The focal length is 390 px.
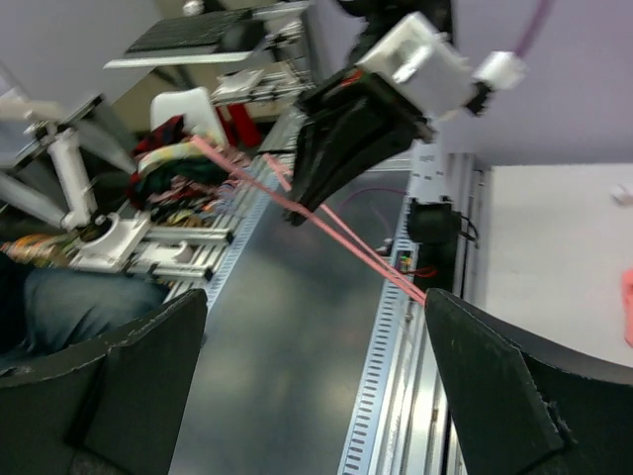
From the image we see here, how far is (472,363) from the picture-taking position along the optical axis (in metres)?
0.105

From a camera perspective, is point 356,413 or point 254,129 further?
point 254,129

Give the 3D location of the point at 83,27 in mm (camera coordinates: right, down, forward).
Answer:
(-1239, -1121, 2001)

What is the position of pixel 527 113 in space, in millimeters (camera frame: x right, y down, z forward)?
(411, -255, 761)

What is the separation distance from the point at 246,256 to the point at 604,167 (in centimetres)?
73.7

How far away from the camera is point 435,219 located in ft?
1.939

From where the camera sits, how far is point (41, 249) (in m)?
1.602

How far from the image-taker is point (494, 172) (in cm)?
81.0

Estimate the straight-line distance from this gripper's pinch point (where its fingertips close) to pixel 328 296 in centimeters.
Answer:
57.6

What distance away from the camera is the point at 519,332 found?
0.095 meters

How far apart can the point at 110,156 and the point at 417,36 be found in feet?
8.437

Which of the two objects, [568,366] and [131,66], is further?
[131,66]

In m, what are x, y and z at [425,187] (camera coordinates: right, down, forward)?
(0.159, -0.082, 0.585)

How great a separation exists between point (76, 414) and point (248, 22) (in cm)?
70.2

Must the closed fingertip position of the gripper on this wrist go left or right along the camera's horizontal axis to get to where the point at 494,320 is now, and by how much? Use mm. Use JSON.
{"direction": "right", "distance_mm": 48}

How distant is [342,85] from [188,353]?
0.670 feet

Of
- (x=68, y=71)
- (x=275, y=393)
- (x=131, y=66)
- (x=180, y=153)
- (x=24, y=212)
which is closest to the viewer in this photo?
(x=275, y=393)

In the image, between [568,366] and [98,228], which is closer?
[568,366]

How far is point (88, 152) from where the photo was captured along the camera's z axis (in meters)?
2.570

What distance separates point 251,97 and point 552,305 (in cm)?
112.5

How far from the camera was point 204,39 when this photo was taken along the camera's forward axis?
28.17 inches

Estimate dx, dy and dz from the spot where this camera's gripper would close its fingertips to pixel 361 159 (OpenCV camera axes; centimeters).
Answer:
(3.3, -8.1, 14.4)

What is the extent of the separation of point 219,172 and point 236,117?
1046 millimetres

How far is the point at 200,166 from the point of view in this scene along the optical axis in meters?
1.563

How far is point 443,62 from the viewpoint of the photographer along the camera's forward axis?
201mm

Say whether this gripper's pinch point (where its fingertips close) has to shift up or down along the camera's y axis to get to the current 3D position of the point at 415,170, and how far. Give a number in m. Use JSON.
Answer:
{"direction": "up", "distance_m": 0.126}

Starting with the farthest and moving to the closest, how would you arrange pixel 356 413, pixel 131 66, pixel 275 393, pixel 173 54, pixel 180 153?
1. pixel 180 153
2. pixel 131 66
3. pixel 173 54
4. pixel 275 393
5. pixel 356 413
